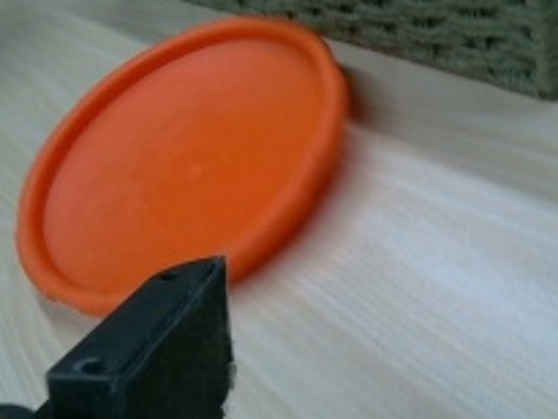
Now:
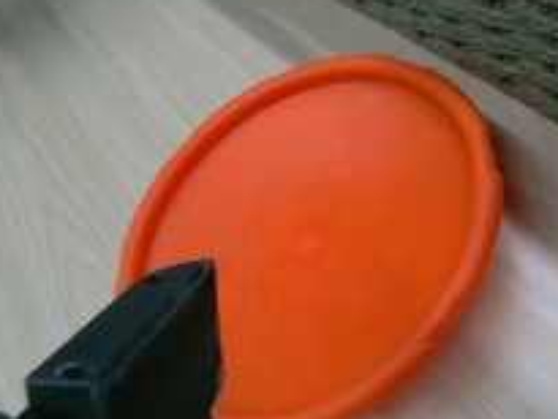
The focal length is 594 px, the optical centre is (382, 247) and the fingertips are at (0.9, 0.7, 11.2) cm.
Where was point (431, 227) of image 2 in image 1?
[289, 131]
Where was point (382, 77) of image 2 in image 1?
[247, 33]
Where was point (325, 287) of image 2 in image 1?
[206, 198]
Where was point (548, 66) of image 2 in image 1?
[374, 2]
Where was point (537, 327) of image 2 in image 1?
[381, 192]
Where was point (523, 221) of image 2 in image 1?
[367, 123]
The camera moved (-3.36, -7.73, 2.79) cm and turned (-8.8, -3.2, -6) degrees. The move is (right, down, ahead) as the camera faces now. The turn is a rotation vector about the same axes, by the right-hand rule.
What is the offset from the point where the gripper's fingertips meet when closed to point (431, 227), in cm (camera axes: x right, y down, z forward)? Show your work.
Same point in image 1: (289, 131)
Lens distortion: small
With the camera's turn undone = (289, 131) rotated by (8.8, 3.2, 6) degrees = (337, 26)
Shift in y = 26 - 227 = -201 px
Pixels from centre = 26 - 247 = -221 px
Depth = (focal length * move down - pixels from centre * move ahead) / shift = (594 * (-7.73) - (-221) * 2.79) / (-201) = (-4591.62 - (-616.59)) / (-201) = -3975.03 / (-201) = 19.8 cm
Right of the camera = (x - centre x) * depth / focal length = (431 - 382) * 19.8 / 594 = 1.6 cm
Down from the camera = (y - centre y) * depth / focal length = (227 - 247) * 19.8 / 594 = -0.7 cm
From the fingertips = (right, down, depth) - fingertips = (1.6, -0.7, 19.8) - (0.9, 0.7, 11.2) = (0.7, -1.4, 8.6) cm
Between the fingers? no
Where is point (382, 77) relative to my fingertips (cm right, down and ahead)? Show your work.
Same point in image 1: (247, 33)
Lens distortion: small
With the camera's turn undone = (247, 33) rotated by (8.8, 3.2, 6) degrees = (302, -86)
Shift in y = -86 - 77 = -163 px
Pixels from centre = -86 - 247 = -333 px
Depth = (focal length * move down - pixels from centre * move ahead) / shift = (594 * (-7.73) - (-333) * 2.79) / (-163) = (-4591.62 - (-929.07)) / (-163) = -3662.55 / (-163) = 22.5 cm
Right of the camera = (x - centre x) * depth / focal length = (382 - 382) * 22.5 / 594 = 0.0 cm
Down from the camera = (y - centre y) * depth / focal length = (77 - 247) * 22.5 / 594 = -6.4 cm
From the fingertips = (right, down, depth) - fingertips = (0.0, -6.4, 22.5) - (0.9, 0.7, 11.2) = (-0.9, -7.1, 11.3) cm
Between the fingers? no
